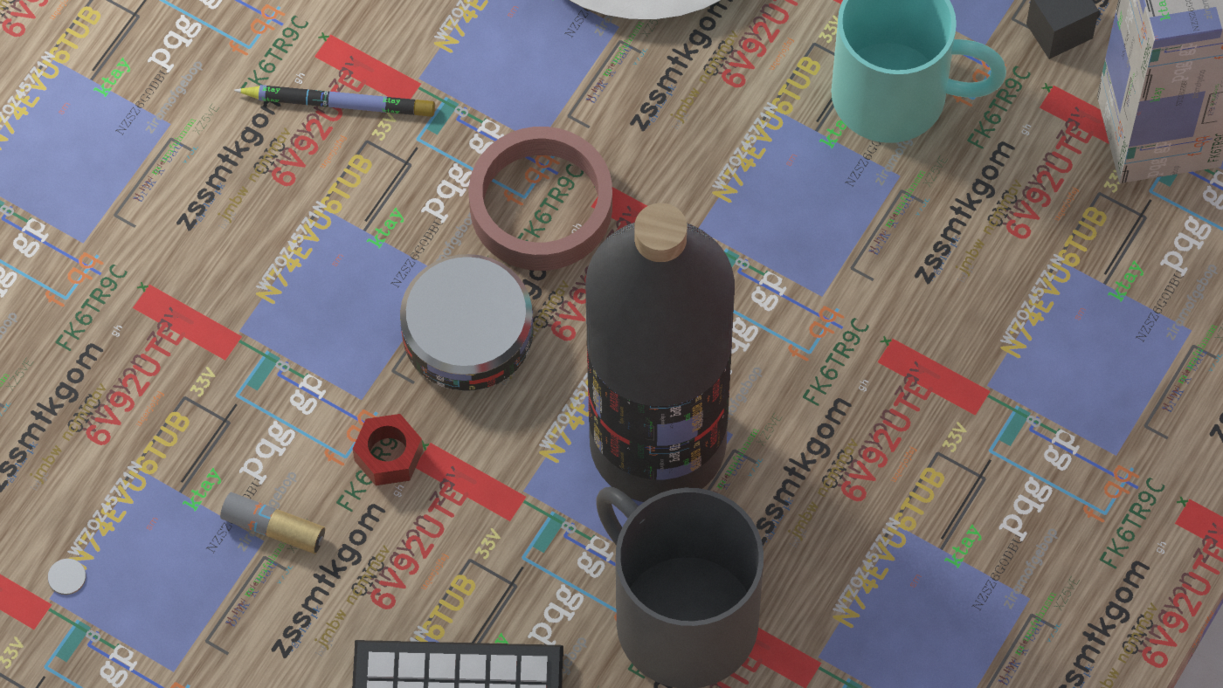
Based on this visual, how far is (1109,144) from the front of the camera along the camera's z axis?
8.732ft

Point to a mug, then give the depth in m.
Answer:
(685, 583), 2.532 m

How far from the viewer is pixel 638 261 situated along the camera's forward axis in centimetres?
231.4

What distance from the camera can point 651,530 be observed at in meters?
2.480

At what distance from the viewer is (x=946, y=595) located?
253.3 cm

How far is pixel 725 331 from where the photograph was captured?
237.5 cm

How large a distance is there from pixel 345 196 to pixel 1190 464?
1.896ft

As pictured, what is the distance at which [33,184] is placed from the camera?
8.714 ft

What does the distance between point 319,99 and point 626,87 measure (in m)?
0.205

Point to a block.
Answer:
(1061, 24)

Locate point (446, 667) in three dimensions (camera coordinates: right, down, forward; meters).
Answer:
(-0.102, 0.201, 2.496)

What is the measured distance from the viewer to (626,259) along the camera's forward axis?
2.323m

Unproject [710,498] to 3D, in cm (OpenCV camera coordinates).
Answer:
(6.0, 9.4, 244.6)

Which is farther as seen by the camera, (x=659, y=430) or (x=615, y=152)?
(x=615, y=152)

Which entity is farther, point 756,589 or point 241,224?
point 241,224

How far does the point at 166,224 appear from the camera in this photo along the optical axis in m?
2.643

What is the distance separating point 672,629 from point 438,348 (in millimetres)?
270

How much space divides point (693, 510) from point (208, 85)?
475 mm

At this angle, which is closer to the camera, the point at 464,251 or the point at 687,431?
the point at 687,431
